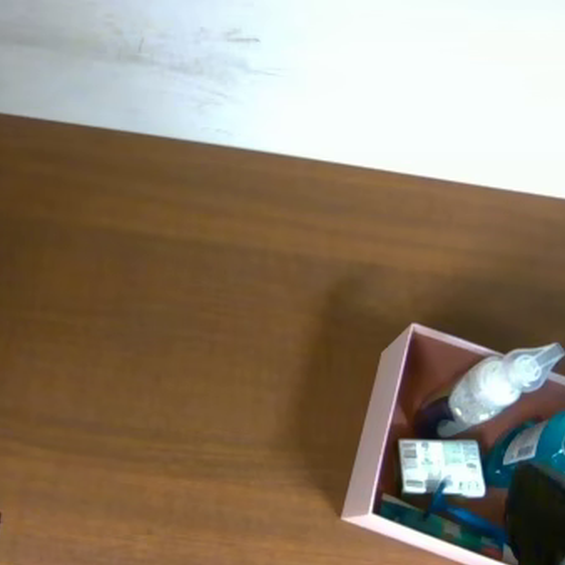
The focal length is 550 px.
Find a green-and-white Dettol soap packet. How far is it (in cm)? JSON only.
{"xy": [433, 460], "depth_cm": 55.3}
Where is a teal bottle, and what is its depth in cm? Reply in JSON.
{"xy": [560, 442], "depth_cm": 47.3}
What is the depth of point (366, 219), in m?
0.707
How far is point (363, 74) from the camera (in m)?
0.606
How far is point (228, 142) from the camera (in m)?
0.730
